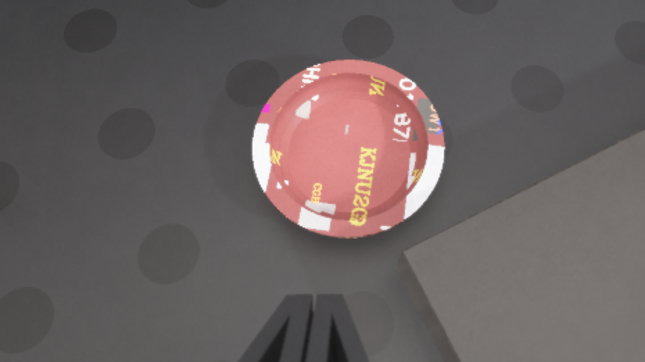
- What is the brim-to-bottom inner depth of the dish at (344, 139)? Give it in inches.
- 0.3 inches
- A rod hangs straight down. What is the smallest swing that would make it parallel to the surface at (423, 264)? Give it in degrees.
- 90°
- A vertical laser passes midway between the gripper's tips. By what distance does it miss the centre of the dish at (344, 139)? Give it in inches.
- 2.2 inches
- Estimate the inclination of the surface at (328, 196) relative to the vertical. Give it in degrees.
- 90°
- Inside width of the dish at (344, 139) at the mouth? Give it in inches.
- 1.9 inches
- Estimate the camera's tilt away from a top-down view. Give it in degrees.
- 19°
